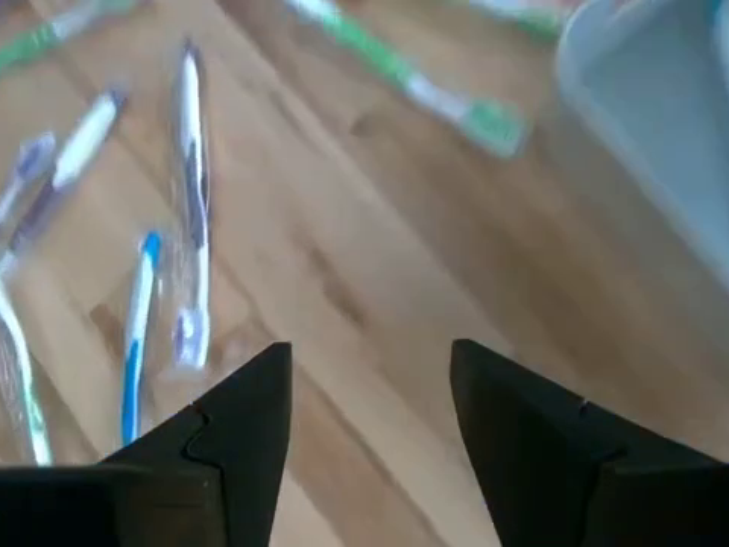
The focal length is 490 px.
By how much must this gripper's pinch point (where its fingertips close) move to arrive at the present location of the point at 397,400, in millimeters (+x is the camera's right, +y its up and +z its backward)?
(13, -46, -141)

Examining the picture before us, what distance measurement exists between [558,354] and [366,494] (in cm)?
11.8

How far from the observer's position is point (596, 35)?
0.205m

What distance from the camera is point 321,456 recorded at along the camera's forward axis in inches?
10.01

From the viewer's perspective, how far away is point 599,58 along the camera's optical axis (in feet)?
0.782

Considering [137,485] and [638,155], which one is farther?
[638,155]

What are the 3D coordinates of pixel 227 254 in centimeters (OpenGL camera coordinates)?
(-7.6, 1.0, -26.7)

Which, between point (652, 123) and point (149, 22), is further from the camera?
point (149, 22)

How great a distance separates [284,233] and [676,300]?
0.192 m

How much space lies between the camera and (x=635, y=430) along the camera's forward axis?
0.067 metres

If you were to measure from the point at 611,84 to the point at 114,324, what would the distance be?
0.956 ft

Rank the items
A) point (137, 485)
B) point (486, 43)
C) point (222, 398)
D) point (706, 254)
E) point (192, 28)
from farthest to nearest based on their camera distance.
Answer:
point (192, 28), point (486, 43), point (706, 254), point (222, 398), point (137, 485)

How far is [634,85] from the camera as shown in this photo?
0.781 feet

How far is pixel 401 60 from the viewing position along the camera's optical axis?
0.258m

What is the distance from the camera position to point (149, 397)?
26.8cm

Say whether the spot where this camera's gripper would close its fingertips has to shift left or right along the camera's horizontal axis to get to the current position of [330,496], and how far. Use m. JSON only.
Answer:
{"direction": "left", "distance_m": 0.021}

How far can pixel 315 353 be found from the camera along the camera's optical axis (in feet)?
0.845

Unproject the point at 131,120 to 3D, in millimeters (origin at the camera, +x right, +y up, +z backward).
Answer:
(-138, 90, -280)

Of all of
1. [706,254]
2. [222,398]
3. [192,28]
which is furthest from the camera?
[192,28]

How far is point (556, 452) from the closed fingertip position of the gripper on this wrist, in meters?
0.048

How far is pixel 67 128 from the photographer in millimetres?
286

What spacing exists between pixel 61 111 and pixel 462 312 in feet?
0.873

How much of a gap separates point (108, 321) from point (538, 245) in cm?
24.0

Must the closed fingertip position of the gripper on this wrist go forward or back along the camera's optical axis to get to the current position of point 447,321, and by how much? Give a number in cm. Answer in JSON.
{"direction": "forward", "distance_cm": 13.9}

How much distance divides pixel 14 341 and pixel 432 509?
0.262m

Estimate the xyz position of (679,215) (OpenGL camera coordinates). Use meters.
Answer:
(0.144, 0.027, -0.232)

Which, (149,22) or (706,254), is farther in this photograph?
(149,22)
